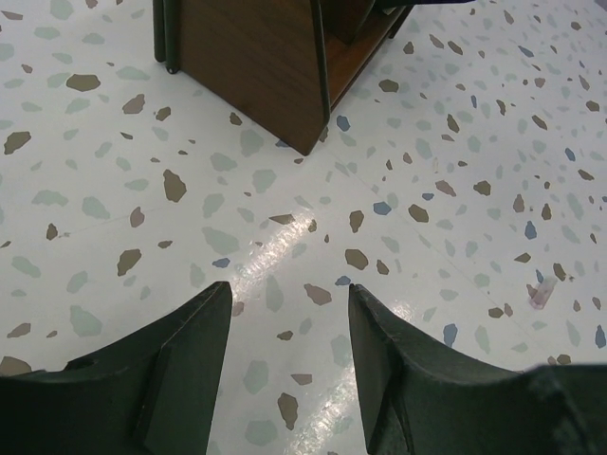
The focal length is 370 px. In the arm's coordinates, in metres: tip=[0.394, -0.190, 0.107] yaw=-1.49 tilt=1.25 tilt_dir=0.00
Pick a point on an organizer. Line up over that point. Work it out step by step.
Organizer: pixel (256, 66)
Going straight down, the gripper lands at: (259, 326)
Offset right in the picture ≈ -0.016 m
Offset up in the picture ≈ 0.157 m
Picture right, in the arm's axes = (cos(yaw), sin(yaw)) = (cos(-1.49), sin(-1.49)) = (0.081, -0.997)
Picture up, in the arm's axes = (-sin(yaw), cos(yaw)) = (0.997, 0.081)
Move = offset right * picture right + offset up * picture up = -0.016 * (0.081, -0.997) + 0.157 * (0.997, 0.081) = (0.155, 0.029) m
Target = tip + move = (0.394, -0.190) + (0.155, 0.029) = (0.549, -0.161) m
Length of the move = sqrt(0.155^2 + 0.029^2) = 0.158 m
Lined up before moving (within 0.02 m)? 0.158 >= 0.02, so no
